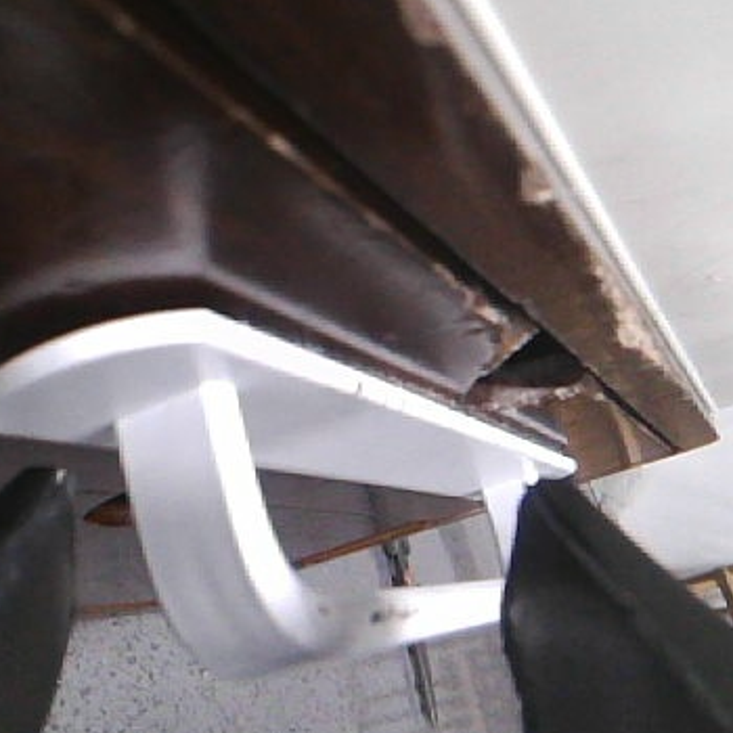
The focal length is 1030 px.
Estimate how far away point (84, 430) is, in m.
0.123
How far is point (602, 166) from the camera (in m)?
0.125
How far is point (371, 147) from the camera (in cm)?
9.0
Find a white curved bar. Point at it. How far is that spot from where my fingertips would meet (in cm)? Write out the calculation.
Where the fingertips would meet: pixel (299, 547), depth ≈ 11.6 cm
White curved bar: pixel (202, 394), depth ≈ 11.9 cm
Ahead = object depth − fingertip depth = 11.9 − 11.6 = 0.3 cm
Right of the fingertips ≈ -1.1 cm
Down from the fingertips ≈ -1.7 cm
Total distance = √(ahead² + right² + down²) = √(0.3² + (-1.1)² + (-1.7)²) = 2.0 cm
